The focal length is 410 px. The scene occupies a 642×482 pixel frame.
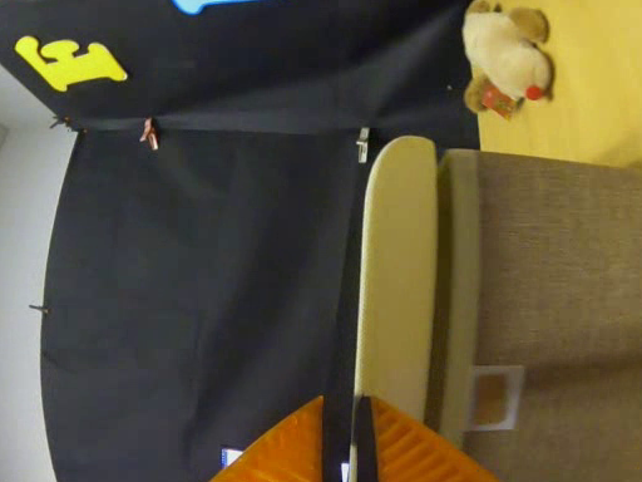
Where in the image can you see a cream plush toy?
(504, 58)

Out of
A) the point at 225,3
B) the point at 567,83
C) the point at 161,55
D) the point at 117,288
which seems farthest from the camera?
the point at 117,288

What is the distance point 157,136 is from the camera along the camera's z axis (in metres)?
1.387

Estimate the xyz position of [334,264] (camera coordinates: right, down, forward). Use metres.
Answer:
(0.035, 0.072, 1.103)

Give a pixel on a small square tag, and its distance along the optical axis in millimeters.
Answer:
(495, 398), 135 millimeters

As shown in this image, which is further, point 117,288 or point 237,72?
point 117,288

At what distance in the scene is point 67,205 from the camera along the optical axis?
55.70 inches

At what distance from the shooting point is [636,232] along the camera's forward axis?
0.459 ft

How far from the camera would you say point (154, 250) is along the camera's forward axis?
125.1 cm

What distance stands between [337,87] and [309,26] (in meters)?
0.254

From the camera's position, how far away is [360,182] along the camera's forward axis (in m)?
1.136

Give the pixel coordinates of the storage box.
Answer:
(583,319)

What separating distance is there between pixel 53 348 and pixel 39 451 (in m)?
0.894

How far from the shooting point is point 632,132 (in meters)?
0.246

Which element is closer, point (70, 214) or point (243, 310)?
point (243, 310)

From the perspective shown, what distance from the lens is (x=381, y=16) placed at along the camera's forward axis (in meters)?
0.756

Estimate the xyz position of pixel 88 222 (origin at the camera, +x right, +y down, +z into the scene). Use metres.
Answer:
(-0.864, -0.073, 1.356)

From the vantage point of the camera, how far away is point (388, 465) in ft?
0.299

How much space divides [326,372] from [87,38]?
4.093 feet

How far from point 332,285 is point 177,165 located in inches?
28.16
